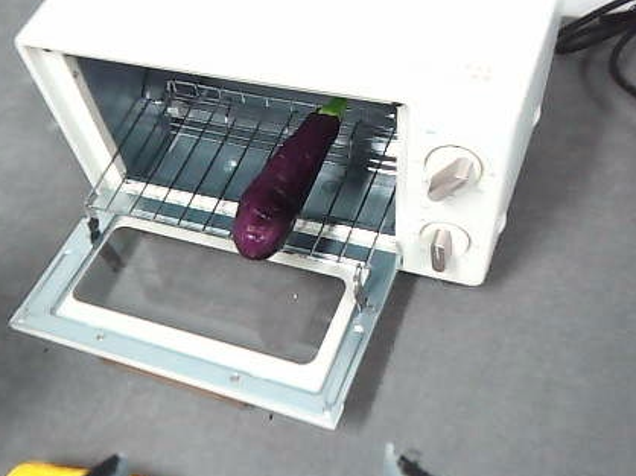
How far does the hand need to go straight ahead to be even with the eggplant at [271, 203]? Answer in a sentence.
Moving straight along its axis, the tool tip reaches the level of the eggplant at [271, 203] after 37.8 cm.

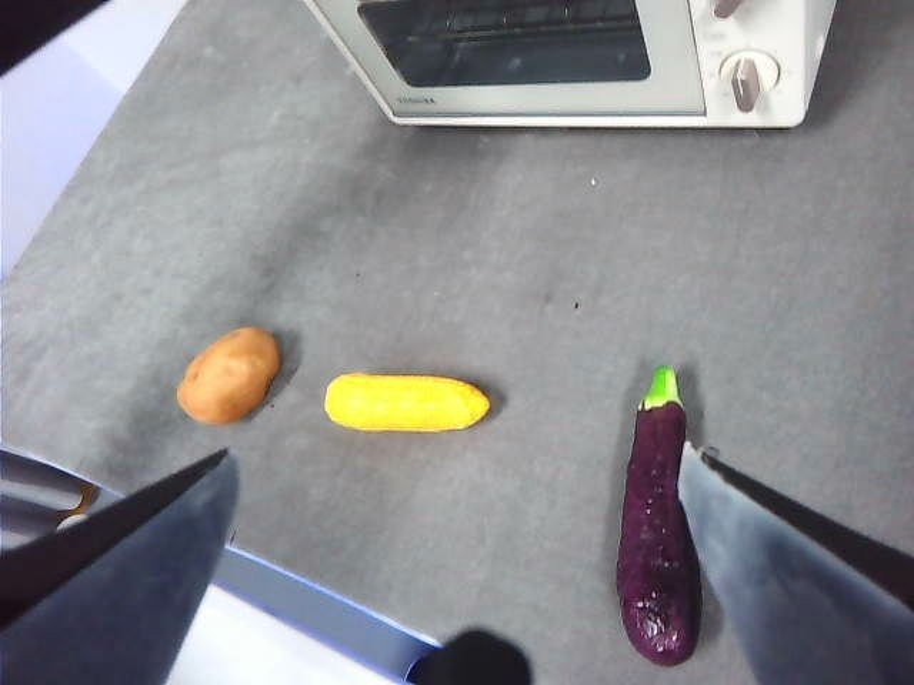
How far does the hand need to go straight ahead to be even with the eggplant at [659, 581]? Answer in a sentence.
Moving straight along its axis, the tool tip reaches the level of the eggplant at [659, 581] after 16.4 cm.

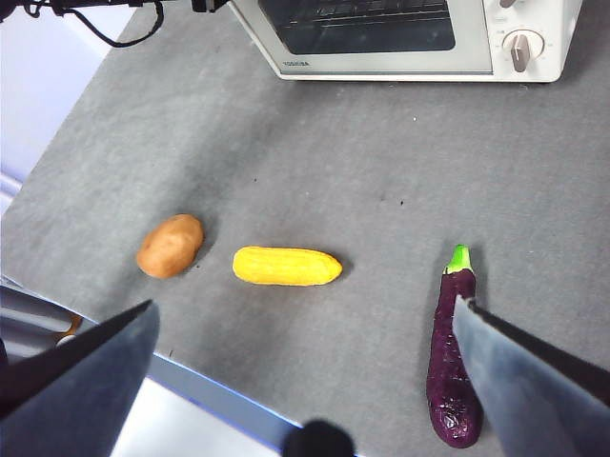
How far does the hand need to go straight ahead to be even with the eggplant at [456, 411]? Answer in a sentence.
Moving straight along its axis, the tool tip reaches the level of the eggplant at [456, 411] after 14.7 cm.

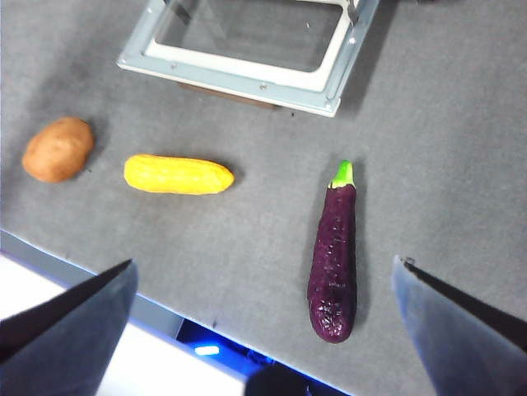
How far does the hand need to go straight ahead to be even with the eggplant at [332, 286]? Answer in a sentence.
Moving straight along its axis, the tool tip reaches the level of the eggplant at [332, 286] after 16.8 cm.

